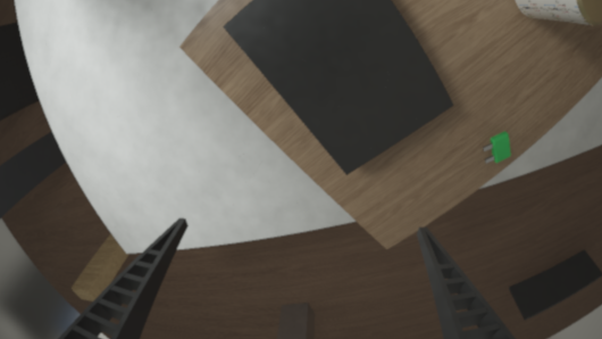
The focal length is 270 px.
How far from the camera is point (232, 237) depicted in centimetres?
45.9

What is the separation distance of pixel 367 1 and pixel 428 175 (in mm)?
255

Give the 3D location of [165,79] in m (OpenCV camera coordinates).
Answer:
(-0.189, -0.121, 0.328)

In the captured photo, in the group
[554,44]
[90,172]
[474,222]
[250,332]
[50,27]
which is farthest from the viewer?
[250,332]

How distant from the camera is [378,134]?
298mm

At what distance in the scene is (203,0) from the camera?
27.4cm

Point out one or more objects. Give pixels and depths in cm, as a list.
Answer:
- plug (499, 148): 31.8 cm
- box (341, 57): 26.0 cm

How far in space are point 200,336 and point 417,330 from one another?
1.946 metres

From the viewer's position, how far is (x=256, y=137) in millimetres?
360

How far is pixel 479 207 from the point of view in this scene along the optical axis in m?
1.173

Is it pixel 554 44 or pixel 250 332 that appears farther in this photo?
pixel 250 332

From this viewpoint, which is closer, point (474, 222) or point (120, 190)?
point (120, 190)

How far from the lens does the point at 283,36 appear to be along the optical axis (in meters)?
0.254

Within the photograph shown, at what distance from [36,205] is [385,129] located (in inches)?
107.77

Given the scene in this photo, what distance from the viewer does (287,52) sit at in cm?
26.2

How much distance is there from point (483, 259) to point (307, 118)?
1.680 meters

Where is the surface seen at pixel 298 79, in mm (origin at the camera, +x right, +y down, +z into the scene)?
(-4, -95, 275)

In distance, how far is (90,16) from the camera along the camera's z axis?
282 mm
